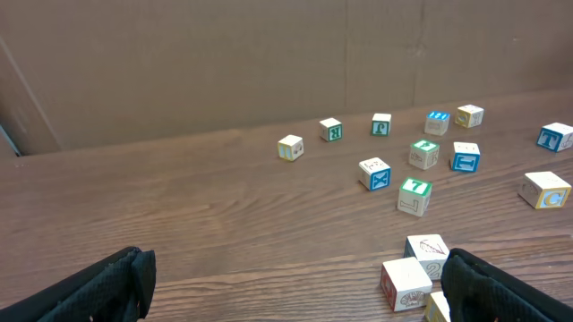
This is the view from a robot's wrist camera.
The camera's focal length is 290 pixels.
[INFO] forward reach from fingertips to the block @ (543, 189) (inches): 7.9
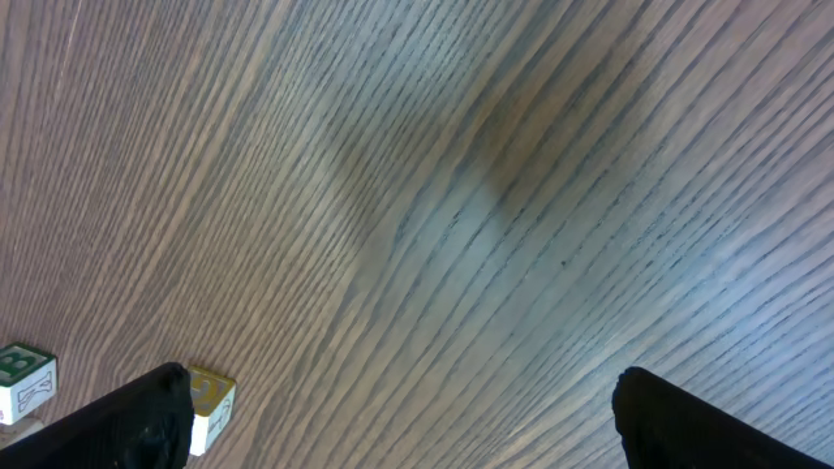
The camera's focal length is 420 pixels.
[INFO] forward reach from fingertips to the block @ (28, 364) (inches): 5.0
